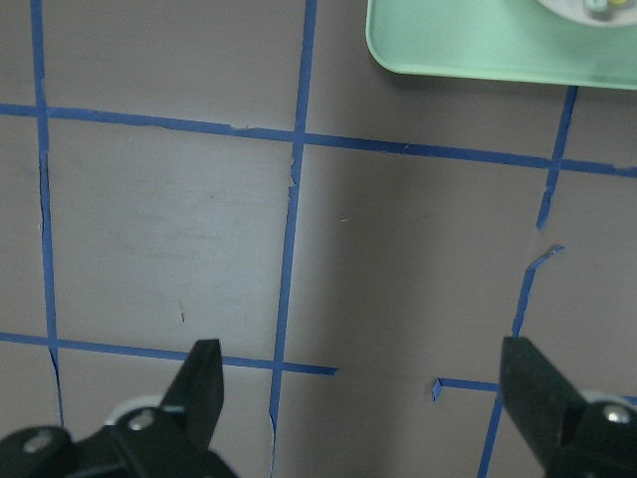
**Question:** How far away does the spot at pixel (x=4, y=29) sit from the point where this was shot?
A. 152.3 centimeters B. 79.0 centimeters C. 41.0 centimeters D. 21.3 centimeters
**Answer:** C

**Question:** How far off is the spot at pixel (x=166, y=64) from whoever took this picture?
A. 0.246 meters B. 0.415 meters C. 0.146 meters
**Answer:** B

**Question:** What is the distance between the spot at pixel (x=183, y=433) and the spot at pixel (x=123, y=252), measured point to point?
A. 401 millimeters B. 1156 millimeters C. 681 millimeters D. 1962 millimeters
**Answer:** A

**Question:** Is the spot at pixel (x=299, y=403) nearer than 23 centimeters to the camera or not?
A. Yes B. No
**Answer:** B

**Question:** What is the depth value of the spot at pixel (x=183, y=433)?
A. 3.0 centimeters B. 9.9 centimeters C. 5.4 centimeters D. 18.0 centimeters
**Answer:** B

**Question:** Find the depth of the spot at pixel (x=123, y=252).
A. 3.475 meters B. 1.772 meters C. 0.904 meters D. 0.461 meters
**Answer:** D

